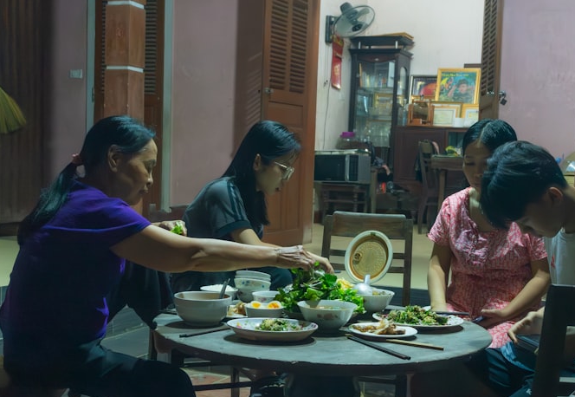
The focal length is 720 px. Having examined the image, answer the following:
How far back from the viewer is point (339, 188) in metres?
9.21

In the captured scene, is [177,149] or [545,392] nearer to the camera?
[545,392]

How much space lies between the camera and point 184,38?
7.17 metres

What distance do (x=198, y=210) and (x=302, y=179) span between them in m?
4.19

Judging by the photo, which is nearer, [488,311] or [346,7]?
[488,311]

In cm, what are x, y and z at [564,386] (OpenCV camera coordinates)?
(51, 34, 128)

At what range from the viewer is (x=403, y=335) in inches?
71.5

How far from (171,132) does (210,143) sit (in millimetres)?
411

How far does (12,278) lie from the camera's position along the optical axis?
1.92 m

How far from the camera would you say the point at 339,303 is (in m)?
1.95

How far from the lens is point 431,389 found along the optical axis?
213 centimetres

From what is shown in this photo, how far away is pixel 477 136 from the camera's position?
260 cm

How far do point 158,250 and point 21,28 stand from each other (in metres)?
6.01

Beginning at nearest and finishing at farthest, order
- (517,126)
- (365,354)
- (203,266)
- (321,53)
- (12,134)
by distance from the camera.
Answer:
(365,354)
(203,266)
(517,126)
(12,134)
(321,53)

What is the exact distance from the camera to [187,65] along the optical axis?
716 centimetres

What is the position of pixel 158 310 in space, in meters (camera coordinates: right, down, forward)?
(-0.40, 0.35, 2.24)

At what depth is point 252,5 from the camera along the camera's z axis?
6946 millimetres

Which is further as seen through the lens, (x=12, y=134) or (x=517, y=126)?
(x=12, y=134)

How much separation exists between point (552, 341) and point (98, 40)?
6.68 metres

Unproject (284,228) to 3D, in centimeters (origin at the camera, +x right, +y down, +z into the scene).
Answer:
(-3, 28, 666)

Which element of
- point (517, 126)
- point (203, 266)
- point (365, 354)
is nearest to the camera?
point (365, 354)

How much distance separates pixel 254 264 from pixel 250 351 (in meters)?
0.37

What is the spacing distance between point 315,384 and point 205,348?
483 millimetres
